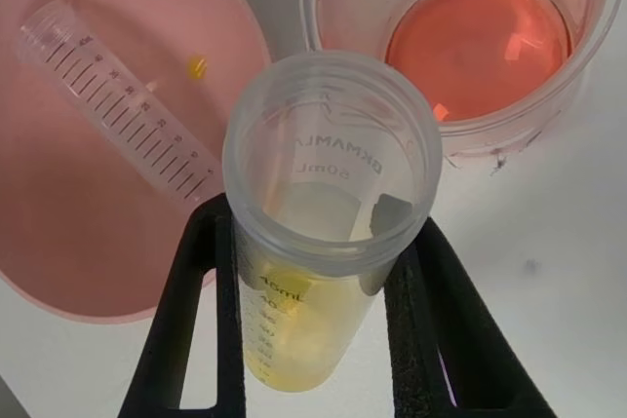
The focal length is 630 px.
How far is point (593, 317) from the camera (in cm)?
24.5
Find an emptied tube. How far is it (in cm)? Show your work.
Pixel: (119, 111)
Edges: (98, 129), (143, 86)
Size in pixels = √((143 − 98)² + (129 − 86)²) = 62 px
Real size ≈ 2.6 cm
Distance = focal length × real size / size in pixels = 630 × 2.6 / 62 = 26.4 cm
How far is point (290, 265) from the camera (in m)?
0.102
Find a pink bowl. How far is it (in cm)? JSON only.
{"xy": [27, 213], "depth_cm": 28.5}
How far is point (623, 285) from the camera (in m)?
0.241
